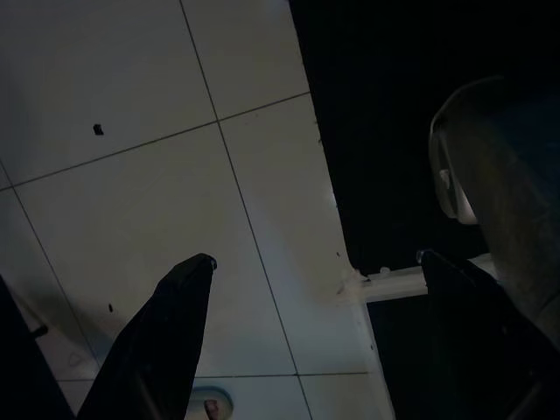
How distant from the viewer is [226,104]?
59.2 centimetres

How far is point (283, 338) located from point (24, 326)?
66.8cm

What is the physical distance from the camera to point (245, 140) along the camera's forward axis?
2.020ft

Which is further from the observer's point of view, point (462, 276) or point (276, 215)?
point (276, 215)

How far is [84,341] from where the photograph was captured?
82.7 centimetres

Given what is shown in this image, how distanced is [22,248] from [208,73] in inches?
25.13

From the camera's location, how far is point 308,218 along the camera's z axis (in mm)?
620

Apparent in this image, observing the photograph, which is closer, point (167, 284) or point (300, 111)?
point (167, 284)

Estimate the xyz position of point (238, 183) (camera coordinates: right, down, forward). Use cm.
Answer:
(-7.8, -4.6, 63.0)

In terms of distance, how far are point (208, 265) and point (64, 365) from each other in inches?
37.89

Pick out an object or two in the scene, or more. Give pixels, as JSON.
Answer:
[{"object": "black floor mat", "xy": [385, 113]}]

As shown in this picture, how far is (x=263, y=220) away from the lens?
639 mm

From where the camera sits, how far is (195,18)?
56.8 cm

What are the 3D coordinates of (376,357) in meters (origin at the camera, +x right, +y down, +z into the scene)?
(0.173, 0.273, 0.655)

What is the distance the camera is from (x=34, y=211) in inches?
32.10

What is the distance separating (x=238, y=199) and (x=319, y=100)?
22.7 centimetres

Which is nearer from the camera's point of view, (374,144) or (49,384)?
(374,144)

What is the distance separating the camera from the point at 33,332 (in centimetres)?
87.1
